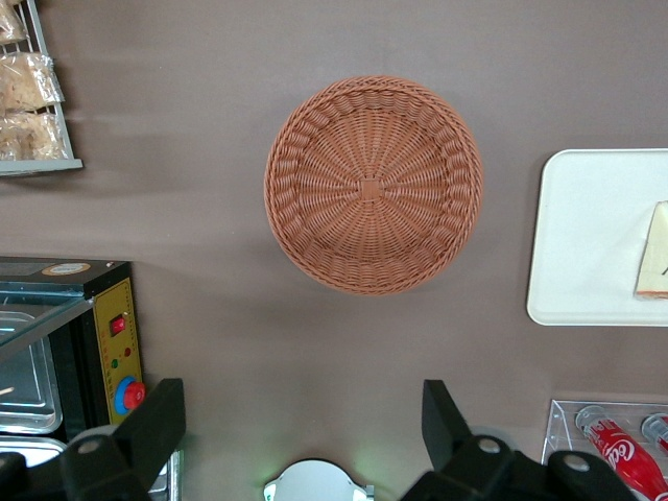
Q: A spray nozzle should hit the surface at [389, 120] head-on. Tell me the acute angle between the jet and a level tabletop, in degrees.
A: 88
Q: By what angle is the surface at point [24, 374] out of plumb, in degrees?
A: 83
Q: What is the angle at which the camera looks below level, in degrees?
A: 75
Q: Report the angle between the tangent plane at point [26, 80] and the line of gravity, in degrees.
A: 86
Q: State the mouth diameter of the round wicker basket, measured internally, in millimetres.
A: 274
